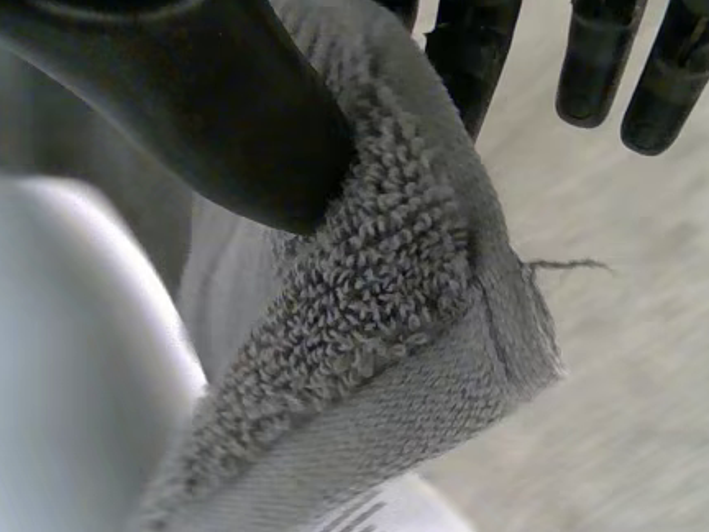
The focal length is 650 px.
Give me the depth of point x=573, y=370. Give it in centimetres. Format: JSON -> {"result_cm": 56.2}
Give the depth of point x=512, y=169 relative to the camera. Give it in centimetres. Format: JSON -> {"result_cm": 61.9}
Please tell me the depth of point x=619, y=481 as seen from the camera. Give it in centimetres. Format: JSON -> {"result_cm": 52.8}
